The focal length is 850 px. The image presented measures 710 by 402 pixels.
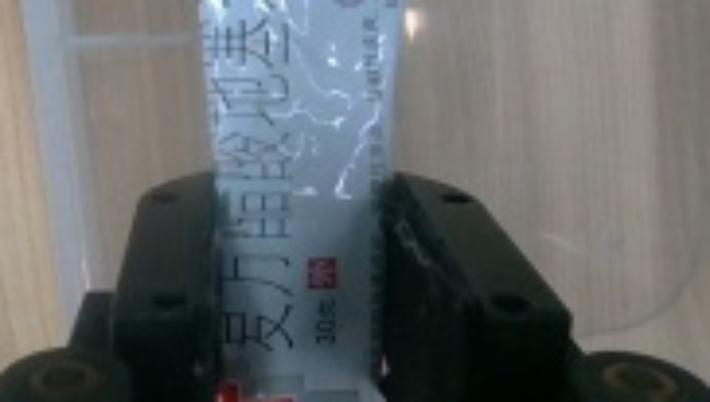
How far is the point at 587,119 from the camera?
255 millimetres

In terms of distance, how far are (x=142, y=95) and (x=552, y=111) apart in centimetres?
11.5

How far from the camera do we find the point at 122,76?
21.0cm

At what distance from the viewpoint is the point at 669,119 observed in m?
0.263

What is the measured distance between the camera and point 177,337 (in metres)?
0.075

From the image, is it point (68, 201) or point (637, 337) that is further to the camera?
point (637, 337)

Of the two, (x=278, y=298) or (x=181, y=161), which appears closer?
(x=278, y=298)

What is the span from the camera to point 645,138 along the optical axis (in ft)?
0.859

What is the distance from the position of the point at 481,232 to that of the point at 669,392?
25 millimetres

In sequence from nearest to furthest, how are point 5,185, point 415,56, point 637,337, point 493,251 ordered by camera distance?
point 493,251 → point 5,185 → point 415,56 → point 637,337

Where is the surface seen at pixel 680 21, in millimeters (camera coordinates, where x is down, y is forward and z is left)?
(-51, 260, -91)

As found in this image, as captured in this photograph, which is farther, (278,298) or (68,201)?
(68,201)

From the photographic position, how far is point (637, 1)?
0.255 m

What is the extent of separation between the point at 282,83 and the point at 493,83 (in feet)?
0.531

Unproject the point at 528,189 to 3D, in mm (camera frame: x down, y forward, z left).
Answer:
(-3, 253, -48)

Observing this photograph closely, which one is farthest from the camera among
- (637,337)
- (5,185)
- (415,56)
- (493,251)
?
(637,337)

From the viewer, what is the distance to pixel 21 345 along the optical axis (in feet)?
0.693

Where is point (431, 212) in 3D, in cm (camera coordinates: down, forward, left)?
(0.1, 9.6, -0.8)

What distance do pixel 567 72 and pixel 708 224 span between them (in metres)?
0.066

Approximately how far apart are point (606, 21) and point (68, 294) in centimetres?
16.7

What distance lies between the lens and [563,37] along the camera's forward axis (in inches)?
9.81

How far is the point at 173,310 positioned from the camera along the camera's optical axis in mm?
76
